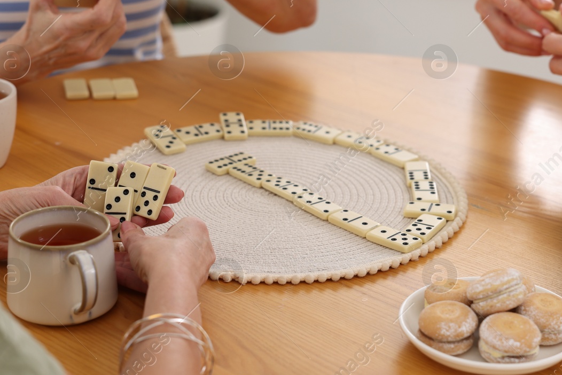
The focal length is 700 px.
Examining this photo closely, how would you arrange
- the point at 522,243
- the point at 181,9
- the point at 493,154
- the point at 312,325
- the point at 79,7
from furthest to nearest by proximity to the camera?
the point at 181,9 → the point at 79,7 → the point at 493,154 → the point at 522,243 → the point at 312,325

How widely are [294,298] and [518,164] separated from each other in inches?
21.3

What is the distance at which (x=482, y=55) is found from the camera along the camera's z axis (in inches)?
120

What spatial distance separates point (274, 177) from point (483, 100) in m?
0.57

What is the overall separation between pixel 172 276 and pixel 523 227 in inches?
20.3

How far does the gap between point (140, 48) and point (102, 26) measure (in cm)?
44

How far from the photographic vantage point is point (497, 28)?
1467mm

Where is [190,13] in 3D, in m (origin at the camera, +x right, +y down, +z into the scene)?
(-0.42, -0.82, 3.29)

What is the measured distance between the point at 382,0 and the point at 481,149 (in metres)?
2.08

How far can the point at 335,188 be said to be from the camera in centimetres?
109

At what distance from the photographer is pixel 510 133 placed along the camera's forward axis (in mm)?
1287

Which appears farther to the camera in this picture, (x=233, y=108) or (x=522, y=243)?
(x=233, y=108)

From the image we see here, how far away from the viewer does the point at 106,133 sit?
1.28 meters

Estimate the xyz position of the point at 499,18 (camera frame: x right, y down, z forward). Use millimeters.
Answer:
(472, -365, 1467)

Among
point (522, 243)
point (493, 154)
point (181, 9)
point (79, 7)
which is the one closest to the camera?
point (522, 243)

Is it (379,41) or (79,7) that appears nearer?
(79,7)

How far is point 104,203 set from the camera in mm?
932

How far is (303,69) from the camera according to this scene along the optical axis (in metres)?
1.60

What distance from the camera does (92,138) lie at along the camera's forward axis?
1261 millimetres

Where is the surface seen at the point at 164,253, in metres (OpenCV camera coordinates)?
(-0.13, 0.07, 0.79)

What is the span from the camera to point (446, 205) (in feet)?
3.32

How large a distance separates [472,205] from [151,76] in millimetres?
808

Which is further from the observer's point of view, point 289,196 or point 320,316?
point 289,196
